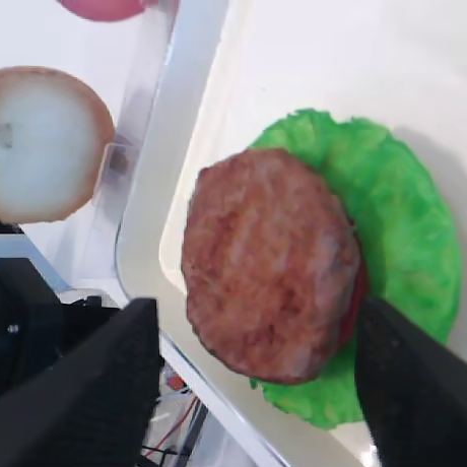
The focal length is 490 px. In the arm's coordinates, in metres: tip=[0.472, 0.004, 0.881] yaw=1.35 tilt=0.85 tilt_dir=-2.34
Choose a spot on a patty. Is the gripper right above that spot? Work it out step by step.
Patty: pixel (271, 264)
Where the gripper would land: (423, 299)
Offset right in the picture: about -0.037 m
Offset up in the picture: about 0.013 m
Picture right, in the arm's axes = (cos(yaw), sin(yaw)) = (cos(1.35), sin(1.35)) = (0.219, 0.976)
Picture up, in the arm's axes = (-sin(yaw), cos(yaw)) = (-0.976, 0.219)
Move = offset right * picture right + offset up * picture up = -0.037 * (0.219, 0.976) + 0.013 * (-0.976, 0.219) = (-0.021, -0.033) m
New position = tip + move = (0.472, 0.004) + (-0.021, -0.033) = (0.451, -0.029) m
Distance to move = sqrt((-0.021)^2 + (-0.033)^2) = 0.039 m
Lined up (within 0.02 m)? 0.039 >= 0.02, so no
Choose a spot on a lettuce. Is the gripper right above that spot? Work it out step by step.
Lettuce: pixel (408, 224)
Where the gripper would land: (423, 299)
Offset right in the picture: about 0.006 m, ignoring height (the point only appears left of the landing spot because of the viewpoint)
Offset up in the picture: about 0.028 m
Picture right, in the arm's axes = (cos(yaw), sin(yaw)) = (cos(1.35), sin(1.35)) = (0.219, 0.976)
Picture up, in the arm's axes = (-sin(yaw), cos(yaw)) = (-0.976, 0.219)
Move = offset right * picture right + offset up * picture up = 0.006 * (0.219, 0.976) + 0.028 * (-0.976, 0.219) = (-0.026, 0.012) m
New position = tip + move = (0.472, 0.004) + (-0.026, 0.012) = (0.446, 0.016) m
Distance to move = sqrt((-0.026)^2 + 0.012^2) = 0.029 m
Lined up (within 0.02 m)? 0.029 >= 0.02, so no
